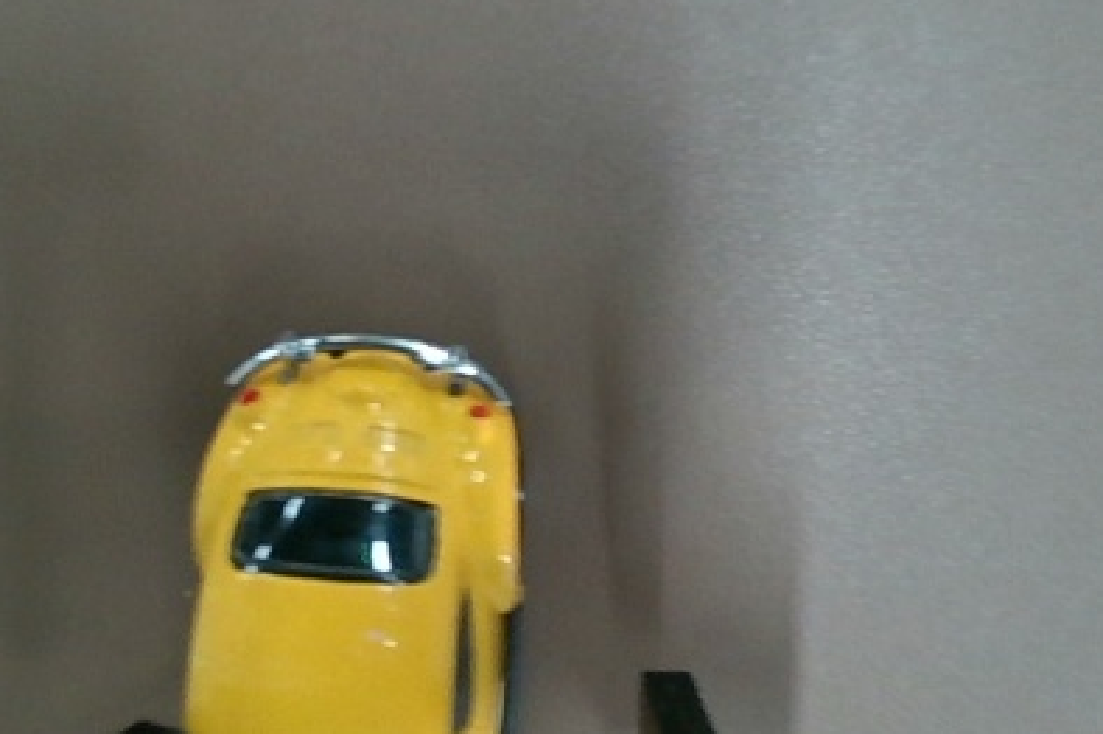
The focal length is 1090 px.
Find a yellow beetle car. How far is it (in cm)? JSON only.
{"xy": [362, 469], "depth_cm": 13.5}
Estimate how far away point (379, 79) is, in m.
0.160
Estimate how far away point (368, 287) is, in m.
0.163
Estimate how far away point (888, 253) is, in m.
0.155
